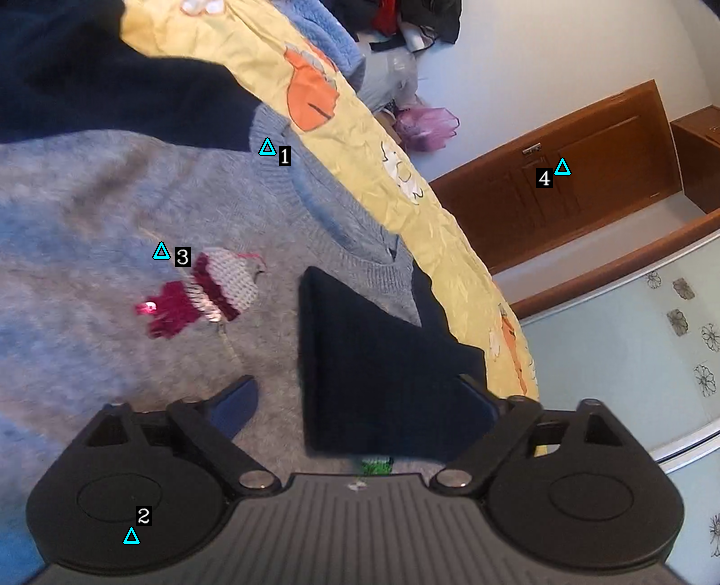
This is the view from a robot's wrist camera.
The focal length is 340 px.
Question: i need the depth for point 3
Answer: Approx. 12.6 centimeters.

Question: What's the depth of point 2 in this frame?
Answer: Approx. 3.6 centimeters.

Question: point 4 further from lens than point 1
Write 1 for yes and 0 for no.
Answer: 1

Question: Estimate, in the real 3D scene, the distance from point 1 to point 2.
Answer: Approx. 22.6 centimeters.

